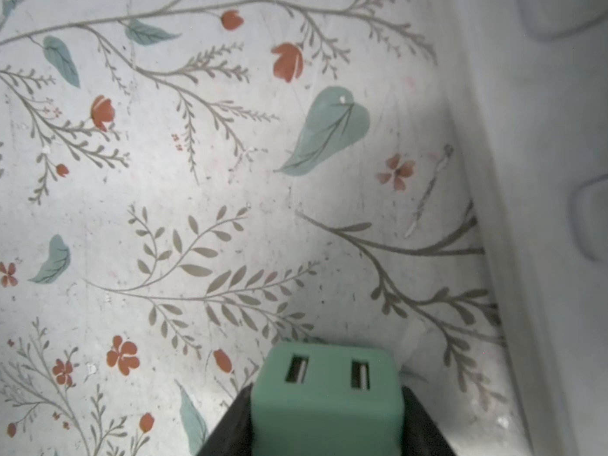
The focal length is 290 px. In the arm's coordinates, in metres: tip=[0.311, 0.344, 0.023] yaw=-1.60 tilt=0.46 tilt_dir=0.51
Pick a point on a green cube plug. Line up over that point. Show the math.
Green cube plug: pixel (328, 434)
Where the gripper would land: (323, 402)
Error right in the picture ≈ 0.006 m
Error up in the picture ≈ 0.005 m (measured in the arm's xy plane; from this camera angle, the point appears below the landing spot)
Picture right, in the arm's axes = (cos(yaw), sin(yaw)) = (cos(-1.60), sin(-1.60)) = (-0.029, -1.000)
Picture up, in the arm's axes = (-sin(yaw), cos(yaw)) = (1.000, -0.029)
Move = error right × picture right + error up × picture up = 0.006 × (-0.029, -1.000) + 0.005 × (1.000, -0.029) = (0.005, -0.006) m
New position = tip + move = (0.311, 0.344) + (0.005, -0.006) = (0.316, 0.338) m
Length of the move = √(0.005² + (-0.006)²) = 0.008 m
Lined up before moving (within 0.02 m)? 0.008 < 0.02, so yes
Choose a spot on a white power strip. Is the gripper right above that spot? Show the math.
White power strip: pixel (580, 162)
Where the gripper would land: (323, 402)
Error right in the picture ≈ 0.057 m
Error up in the picture ≈ 0.067 m
Picture right, in the arm's axes = (cos(yaw), sin(yaw)) = (cos(-1.60), sin(-1.60)) = (-0.029, -1.000)
Picture up, in the arm's axes = (-sin(yaw), cos(yaw)) = (1.000, -0.029)
Move = error right × picture right + error up × picture up = 0.057 × (-0.029, -1.000) + 0.067 × (1.000, -0.029) = (0.065, -0.059) m
New position = tip + move = (0.311, 0.344) + (0.065, -0.059) = (0.376, 0.285) m
Length of the move = √(0.065² + (-0.059)²) = 0.088 m
Lined up (within 0.02 m)? 0.088 ≥ 0.02, so no
